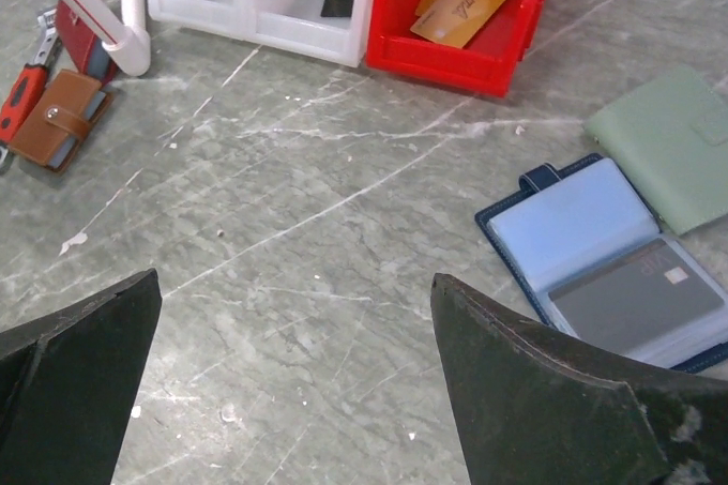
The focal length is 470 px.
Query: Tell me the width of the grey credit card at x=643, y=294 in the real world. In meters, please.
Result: 0.053
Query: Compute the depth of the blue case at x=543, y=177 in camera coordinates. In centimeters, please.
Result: 34.0
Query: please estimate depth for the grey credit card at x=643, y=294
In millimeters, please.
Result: 300
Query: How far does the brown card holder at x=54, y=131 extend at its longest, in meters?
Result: 0.104
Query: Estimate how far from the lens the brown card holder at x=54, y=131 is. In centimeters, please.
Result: 46.7
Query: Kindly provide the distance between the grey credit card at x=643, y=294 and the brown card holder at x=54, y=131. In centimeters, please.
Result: 52.5
